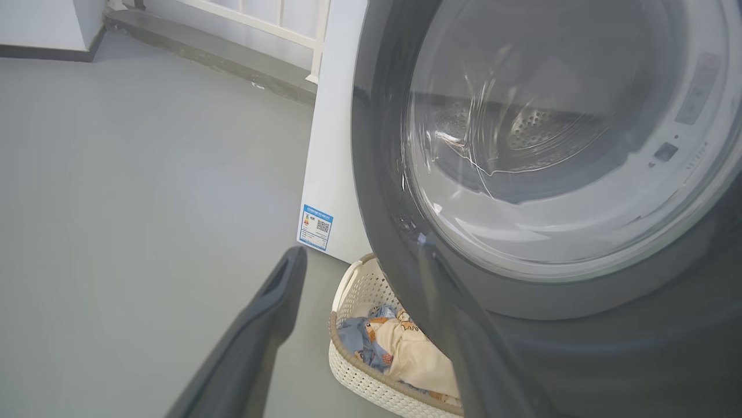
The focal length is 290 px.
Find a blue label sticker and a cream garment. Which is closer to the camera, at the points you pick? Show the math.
Blue label sticker: pixel (315, 219), depth: about 57.5 cm
Cream garment: pixel (421, 367), depth: about 43.9 cm
Depths: 43.9 < 57.5
Closer to the camera: cream garment
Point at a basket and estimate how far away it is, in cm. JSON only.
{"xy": [364, 292], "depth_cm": 54.9}
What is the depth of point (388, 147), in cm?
41.4
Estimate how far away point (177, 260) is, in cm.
54.5
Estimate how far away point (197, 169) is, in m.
0.742
